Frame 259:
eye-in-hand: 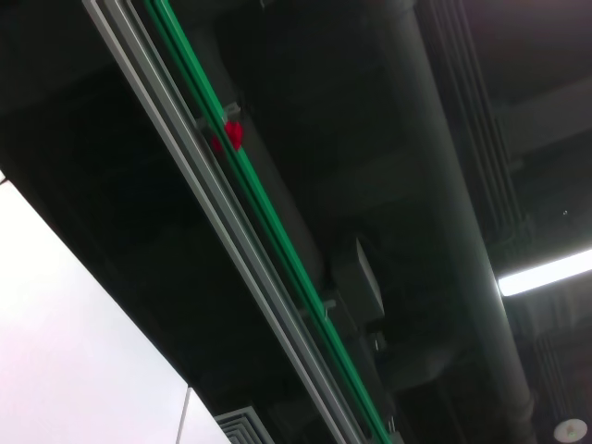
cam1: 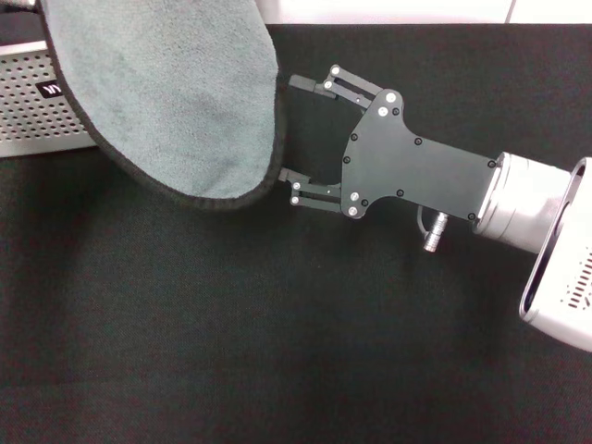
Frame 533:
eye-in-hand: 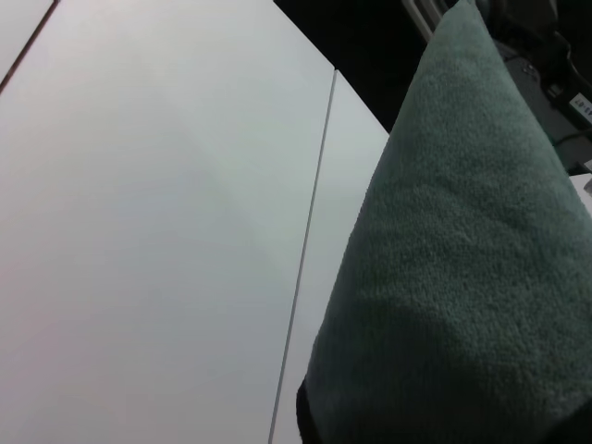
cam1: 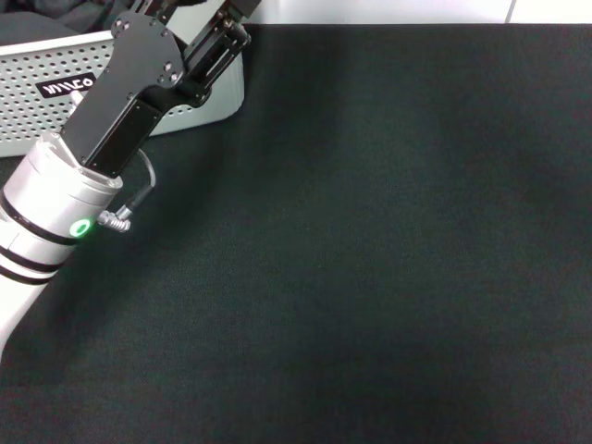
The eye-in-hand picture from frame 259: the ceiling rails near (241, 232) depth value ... 2.1 meters
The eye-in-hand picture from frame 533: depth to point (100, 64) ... 0.5 meters
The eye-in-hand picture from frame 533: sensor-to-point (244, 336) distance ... 0.6 meters
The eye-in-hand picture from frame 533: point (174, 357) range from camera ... 0.5 meters
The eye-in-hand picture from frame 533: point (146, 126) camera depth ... 0.6 meters
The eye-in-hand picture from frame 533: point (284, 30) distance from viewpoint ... 0.8 meters
